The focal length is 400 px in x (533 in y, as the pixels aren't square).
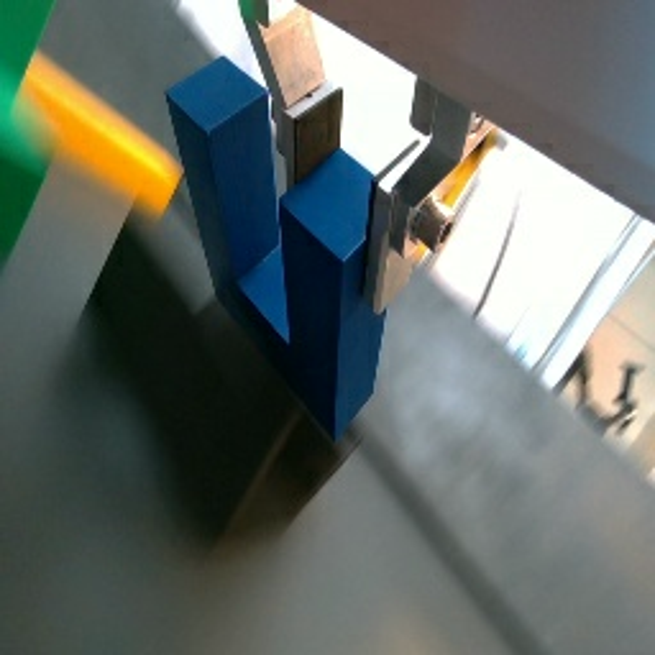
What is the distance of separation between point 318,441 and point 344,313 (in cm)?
9.1

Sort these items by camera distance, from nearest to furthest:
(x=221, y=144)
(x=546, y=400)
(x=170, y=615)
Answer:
(x=170, y=615) → (x=221, y=144) → (x=546, y=400)

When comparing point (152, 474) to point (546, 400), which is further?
point (546, 400)

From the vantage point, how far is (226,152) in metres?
0.159

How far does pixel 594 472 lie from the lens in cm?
36.7

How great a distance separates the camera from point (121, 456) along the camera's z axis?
15.2cm

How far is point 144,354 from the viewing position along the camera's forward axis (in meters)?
0.176

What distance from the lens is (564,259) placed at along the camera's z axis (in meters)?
0.497

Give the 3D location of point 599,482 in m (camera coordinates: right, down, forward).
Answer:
(0.256, 0.104, 0.363)

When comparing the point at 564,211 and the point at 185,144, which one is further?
the point at 564,211

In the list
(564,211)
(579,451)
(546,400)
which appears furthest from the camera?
(564,211)

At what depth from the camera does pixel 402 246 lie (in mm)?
111

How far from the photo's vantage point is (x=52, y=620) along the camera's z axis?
0.098 metres

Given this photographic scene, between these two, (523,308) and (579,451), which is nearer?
(579,451)

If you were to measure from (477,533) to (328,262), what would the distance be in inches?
11.08

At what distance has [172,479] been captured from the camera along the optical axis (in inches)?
6.30

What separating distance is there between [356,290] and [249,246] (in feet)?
0.258

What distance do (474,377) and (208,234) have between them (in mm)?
316

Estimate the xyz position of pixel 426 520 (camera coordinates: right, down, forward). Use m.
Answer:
(0.089, 0.120, 0.336)

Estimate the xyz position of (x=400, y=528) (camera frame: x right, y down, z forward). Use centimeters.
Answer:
(6.0, 11.0, 29.6)

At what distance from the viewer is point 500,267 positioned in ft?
1.753

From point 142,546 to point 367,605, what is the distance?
0.116m
